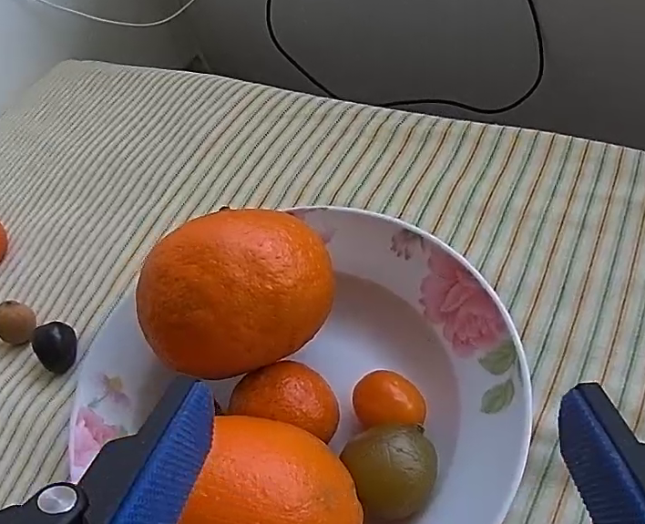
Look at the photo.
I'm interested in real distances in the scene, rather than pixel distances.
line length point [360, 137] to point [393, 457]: 19.3 centimetres
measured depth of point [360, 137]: 30.9 centimetres
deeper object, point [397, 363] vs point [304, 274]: point [397, 363]
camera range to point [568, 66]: 41.8 centimetres
